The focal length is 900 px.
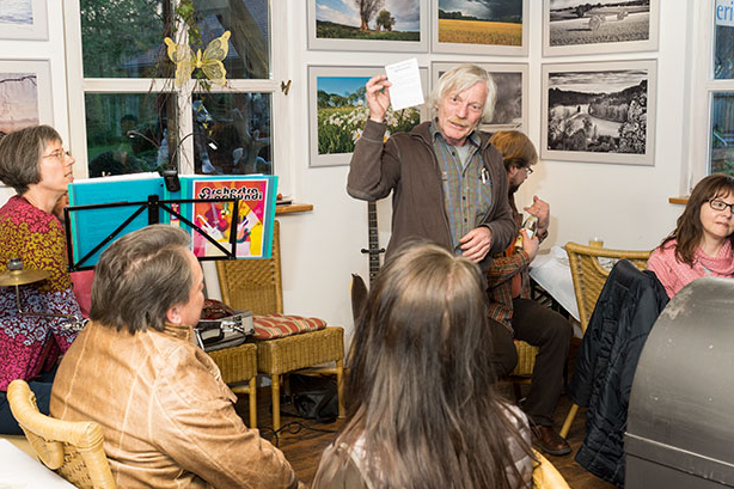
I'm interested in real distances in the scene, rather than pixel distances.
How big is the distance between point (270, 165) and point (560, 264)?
1535mm

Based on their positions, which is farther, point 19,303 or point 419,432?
point 19,303

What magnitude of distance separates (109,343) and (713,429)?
4.26 feet

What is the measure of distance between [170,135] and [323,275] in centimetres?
107

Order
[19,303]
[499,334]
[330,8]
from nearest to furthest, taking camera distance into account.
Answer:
[19,303] < [499,334] < [330,8]

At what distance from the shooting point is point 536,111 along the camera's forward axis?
5377 mm

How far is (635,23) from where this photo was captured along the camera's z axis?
15.7 feet

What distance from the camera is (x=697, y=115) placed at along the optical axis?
15.4ft

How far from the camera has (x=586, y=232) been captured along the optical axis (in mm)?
5194

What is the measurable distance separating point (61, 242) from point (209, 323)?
91 centimetres

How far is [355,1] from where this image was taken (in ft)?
15.1

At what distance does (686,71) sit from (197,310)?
343 centimetres

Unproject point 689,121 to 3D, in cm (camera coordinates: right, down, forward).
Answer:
(170, -65, 469)

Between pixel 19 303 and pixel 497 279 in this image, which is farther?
pixel 497 279

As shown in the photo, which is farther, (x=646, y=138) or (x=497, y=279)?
(x=646, y=138)

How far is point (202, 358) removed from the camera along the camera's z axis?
2078mm

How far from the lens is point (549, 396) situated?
3.86 meters

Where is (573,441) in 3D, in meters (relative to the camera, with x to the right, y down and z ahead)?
(0.91, 0.87, 3.96)

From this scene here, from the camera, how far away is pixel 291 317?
13.9 feet

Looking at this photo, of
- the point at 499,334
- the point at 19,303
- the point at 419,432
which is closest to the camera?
the point at 419,432

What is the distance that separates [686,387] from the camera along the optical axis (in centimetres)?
186

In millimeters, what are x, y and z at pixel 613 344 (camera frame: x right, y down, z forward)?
(860, 350, 3119)

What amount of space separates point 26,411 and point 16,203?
1.22 metres
